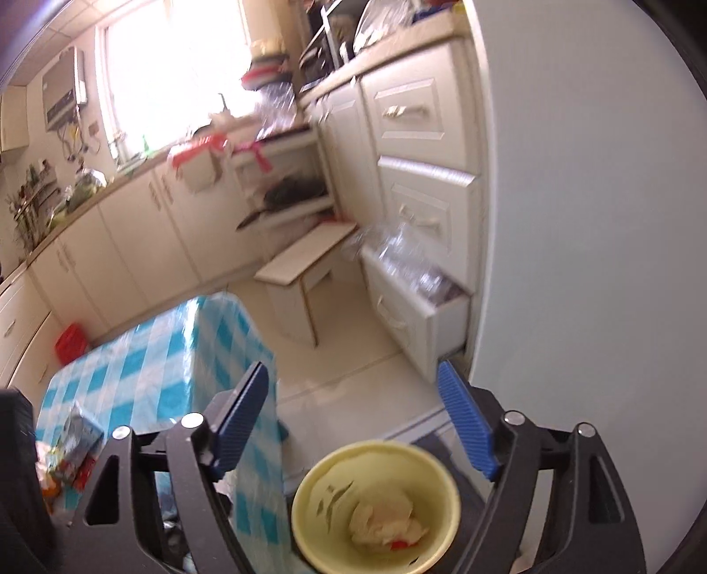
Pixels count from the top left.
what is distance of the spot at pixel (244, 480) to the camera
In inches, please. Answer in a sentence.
The estimated depth of the spot at pixel (244, 480) from the camera is 10.4 in.
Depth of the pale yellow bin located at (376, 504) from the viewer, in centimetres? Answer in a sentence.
In camera coordinates, the pale yellow bin located at (376, 504) has a depth of 42.6 cm.
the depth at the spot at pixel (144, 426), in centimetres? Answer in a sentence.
Along the camera's viewing axis, the spot at pixel (144, 426) is 22.3 cm out.
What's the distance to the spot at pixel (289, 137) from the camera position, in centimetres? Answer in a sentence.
Looking through the camera, the spot at pixel (289, 137) is about 87.3 cm away.
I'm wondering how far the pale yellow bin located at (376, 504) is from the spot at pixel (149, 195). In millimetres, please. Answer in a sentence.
The segment joining the spot at pixel (149, 195) and the pale yellow bin located at (376, 504) has a length of 1435 mm.
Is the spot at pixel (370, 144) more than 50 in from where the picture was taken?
No.
